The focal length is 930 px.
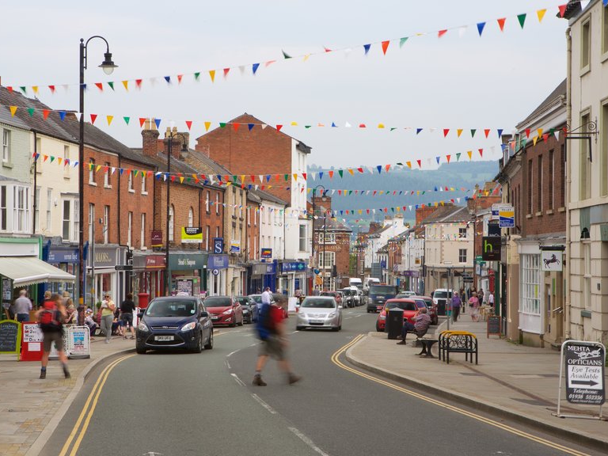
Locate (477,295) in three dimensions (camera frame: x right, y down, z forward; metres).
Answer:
(11.75, 4.58, 63.24)

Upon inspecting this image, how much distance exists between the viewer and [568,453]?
11.0m

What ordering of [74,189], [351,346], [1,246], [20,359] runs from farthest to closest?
[74,189] → [1,246] → [351,346] → [20,359]

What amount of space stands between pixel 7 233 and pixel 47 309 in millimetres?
19364

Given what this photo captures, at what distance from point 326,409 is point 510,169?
29170mm

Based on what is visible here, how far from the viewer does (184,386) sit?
1763 centimetres

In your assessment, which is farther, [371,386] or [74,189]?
[74,189]

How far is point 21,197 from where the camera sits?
125ft

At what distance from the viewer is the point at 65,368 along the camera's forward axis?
18193 millimetres

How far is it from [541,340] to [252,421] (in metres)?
20.6

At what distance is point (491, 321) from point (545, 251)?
1058 cm

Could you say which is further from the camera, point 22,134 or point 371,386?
point 22,134

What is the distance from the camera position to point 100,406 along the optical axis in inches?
580

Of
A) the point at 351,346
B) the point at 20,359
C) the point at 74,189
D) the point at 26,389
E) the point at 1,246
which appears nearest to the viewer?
the point at 26,389

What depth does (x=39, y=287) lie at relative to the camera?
131ft

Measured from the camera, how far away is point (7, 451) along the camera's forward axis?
414 inches

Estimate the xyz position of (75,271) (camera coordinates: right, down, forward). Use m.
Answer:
(-10.91, 2.06, 44.29)

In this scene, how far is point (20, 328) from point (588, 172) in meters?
15.7

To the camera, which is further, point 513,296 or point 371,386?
point 513,296

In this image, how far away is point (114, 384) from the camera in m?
18.1

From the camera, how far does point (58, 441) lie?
1145 cm

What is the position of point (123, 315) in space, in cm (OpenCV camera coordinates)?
(-676, 327, 3466)

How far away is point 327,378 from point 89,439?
8.75 m
